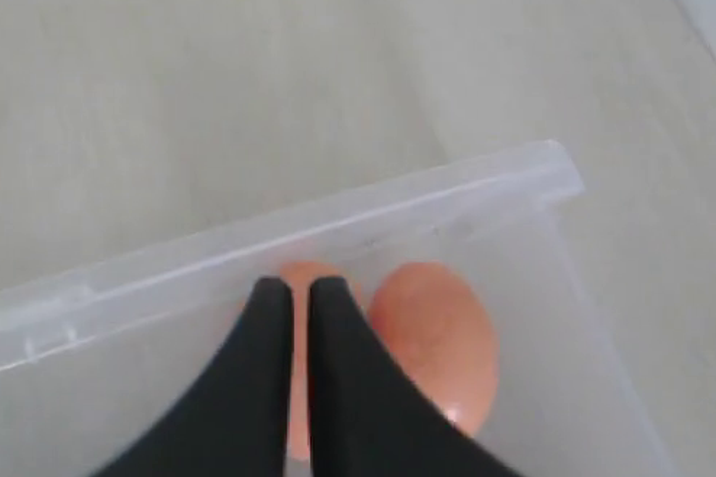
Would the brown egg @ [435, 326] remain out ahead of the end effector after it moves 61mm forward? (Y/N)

Y.

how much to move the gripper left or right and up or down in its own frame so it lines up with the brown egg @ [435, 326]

It's 41mm to the right and 64mm down.

